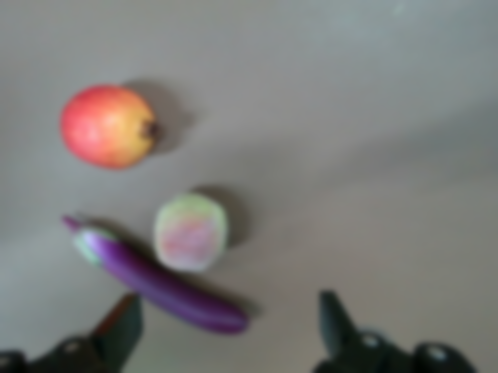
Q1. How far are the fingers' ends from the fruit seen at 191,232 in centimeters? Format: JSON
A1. {"estimate_cm": 12.2}

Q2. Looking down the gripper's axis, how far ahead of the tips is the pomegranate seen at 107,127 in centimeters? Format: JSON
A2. {"estimate_cm": 9.5}

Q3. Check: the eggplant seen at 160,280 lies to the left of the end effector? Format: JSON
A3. {"estimate": true}

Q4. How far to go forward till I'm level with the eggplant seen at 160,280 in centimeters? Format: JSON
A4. {"estimate_cm": 16.3}

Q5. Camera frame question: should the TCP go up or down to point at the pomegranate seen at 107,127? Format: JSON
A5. {"estimate": "up"}

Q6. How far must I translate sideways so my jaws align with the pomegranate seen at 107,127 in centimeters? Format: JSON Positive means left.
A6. {"left_cm": 10.6}

